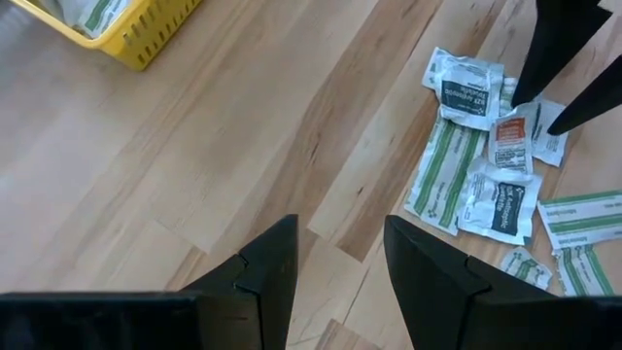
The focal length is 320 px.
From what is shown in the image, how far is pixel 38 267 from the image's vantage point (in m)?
0.191

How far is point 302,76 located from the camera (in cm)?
23.0

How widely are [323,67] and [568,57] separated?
164 mm

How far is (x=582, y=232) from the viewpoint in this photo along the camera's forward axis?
225 millimetres

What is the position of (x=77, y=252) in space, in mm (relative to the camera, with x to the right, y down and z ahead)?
(-148, 47, 195)

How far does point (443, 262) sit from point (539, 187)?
20.9 cm

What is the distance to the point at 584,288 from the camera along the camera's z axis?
0.218 m

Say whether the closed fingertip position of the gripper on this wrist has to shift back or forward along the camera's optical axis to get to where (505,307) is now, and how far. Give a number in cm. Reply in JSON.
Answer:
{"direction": "back", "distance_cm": 6.1}

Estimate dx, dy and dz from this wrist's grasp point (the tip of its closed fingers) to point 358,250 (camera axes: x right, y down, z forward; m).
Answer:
(0.020, 0.030, 0.102)

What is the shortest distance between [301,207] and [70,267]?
149mm

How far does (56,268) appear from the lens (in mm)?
192

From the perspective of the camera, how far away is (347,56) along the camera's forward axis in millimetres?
236

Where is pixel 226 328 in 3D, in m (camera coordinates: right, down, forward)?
(-0.012, 0.020, 0.043)

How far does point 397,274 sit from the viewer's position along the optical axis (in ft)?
0.295

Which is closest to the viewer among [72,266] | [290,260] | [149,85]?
[290,260]

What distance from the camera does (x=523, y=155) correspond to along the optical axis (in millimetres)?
231

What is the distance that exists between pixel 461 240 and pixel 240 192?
15.5 cm

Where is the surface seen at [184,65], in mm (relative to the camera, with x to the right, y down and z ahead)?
(-92, -80, 223)

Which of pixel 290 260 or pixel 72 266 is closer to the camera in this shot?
pixel 290 260

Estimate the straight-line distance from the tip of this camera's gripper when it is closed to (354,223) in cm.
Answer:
10.7

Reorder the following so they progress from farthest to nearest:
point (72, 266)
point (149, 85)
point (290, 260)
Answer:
point (149, 85), point (72, 266), point (290, 260)

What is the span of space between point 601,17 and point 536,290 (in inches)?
9.11

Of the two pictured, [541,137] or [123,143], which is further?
[541,137]

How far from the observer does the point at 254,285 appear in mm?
60

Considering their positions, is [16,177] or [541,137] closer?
[16,177]

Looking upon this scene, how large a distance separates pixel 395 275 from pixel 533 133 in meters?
0.209

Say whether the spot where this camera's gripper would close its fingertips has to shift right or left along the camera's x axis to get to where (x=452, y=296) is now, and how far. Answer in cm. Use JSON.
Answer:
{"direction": "right", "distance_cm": 1.8}
